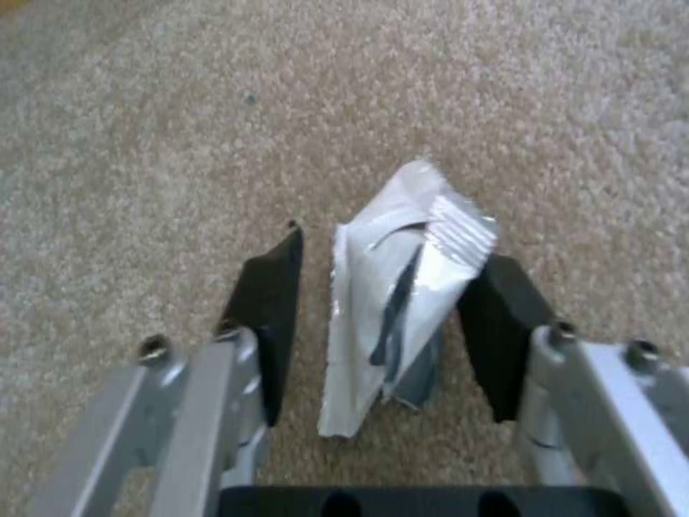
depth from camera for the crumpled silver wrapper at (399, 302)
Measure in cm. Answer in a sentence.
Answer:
In camera coordinates, the crumpled silver wrapper at (399, 302) has a depth of 10.4 cm.
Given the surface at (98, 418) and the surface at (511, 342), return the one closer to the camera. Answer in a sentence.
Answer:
The nearer to the camera, of the surface at (98, 418) and the surface at (511, 342), is the surface at (98, 418).
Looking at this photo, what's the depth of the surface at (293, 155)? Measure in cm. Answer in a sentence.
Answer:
Measured from the camera, the surface at (293, 155) is 19.9 cm away.
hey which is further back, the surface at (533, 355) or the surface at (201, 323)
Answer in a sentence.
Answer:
Depth comparison of the surface at (533, 355) and the surface at (201, 323): the farther is the surface at (201, 323).
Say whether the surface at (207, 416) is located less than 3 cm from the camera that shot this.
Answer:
no
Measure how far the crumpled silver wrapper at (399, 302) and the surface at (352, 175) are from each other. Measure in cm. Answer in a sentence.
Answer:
The Euclidean distance from the crumpled silver wrapper at (399, 302) to the surface at (352, 175) measures 9.5 cm.
